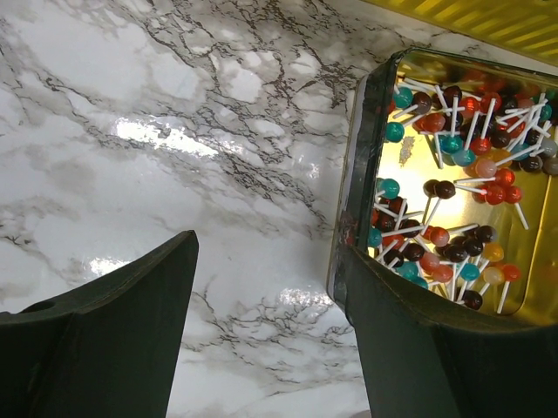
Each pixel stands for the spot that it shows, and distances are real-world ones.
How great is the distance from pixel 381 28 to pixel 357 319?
20.6 centimetres

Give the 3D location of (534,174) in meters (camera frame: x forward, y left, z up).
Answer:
(0.268, -0.200, 0.031)

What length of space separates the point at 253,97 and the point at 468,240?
19.1 cm

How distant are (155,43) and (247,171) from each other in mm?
100

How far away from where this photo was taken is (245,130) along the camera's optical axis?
0.23m

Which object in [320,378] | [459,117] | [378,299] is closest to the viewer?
[378,299]

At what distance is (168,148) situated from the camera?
0.740 ft

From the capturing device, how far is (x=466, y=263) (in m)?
0.26

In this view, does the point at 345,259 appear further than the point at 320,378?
No

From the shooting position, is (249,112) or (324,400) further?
(324,400)

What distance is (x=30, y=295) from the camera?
223 millimetres

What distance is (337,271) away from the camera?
9.26 inches

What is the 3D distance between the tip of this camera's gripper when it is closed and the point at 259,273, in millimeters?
100

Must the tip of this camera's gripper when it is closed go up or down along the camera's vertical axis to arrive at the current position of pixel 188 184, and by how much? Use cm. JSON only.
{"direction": "up", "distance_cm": 3.8}

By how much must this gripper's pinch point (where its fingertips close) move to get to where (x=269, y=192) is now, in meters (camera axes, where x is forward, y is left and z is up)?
(0.091, 0.002, 0.033)

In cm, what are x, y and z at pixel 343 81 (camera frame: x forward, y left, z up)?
(23.8, -4.4, 9.2)

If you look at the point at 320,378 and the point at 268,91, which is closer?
the point at 268,91

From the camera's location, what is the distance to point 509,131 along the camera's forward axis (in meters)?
0.24

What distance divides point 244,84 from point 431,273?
0.19 m

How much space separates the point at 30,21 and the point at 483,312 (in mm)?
378

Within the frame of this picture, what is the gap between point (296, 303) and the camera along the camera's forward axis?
0.25 meters

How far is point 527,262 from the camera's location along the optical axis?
0.28m

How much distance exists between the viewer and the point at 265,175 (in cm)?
23.8

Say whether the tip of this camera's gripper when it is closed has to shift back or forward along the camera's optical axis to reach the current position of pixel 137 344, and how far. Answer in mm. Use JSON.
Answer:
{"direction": "back", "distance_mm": 52}

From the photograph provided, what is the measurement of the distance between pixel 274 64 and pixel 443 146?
0.13m

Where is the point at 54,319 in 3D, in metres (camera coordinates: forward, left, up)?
(0.071, 0.047, -0.022)

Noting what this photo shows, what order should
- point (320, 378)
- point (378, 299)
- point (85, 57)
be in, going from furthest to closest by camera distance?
point (320, 378) → point (85, 57) → point (378, 299)
